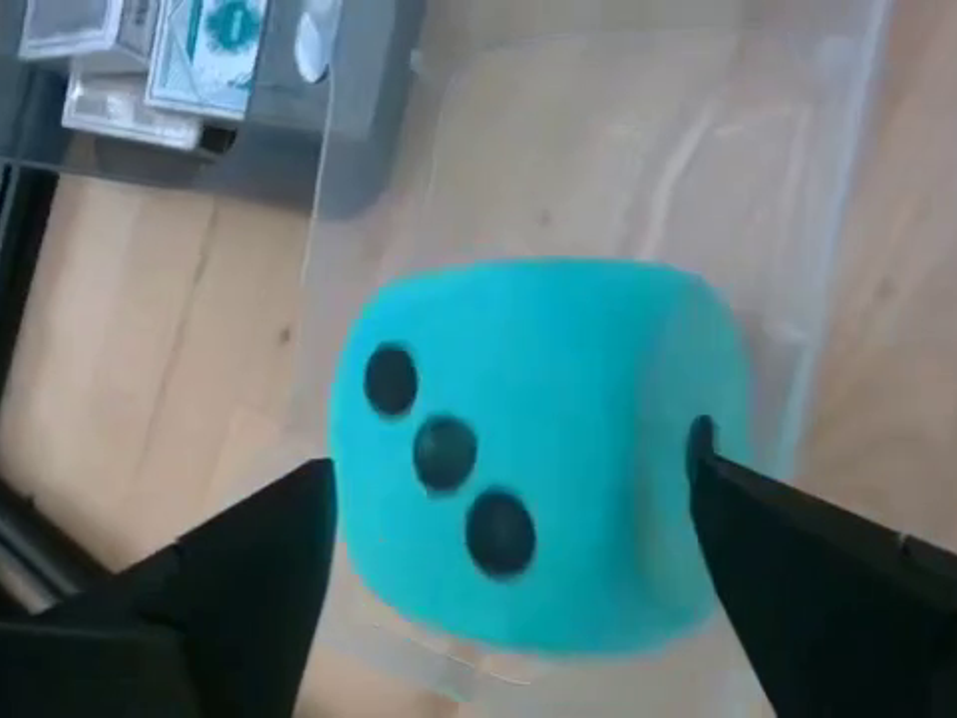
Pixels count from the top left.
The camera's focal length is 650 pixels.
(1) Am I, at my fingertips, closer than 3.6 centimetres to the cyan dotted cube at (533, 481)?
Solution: yes
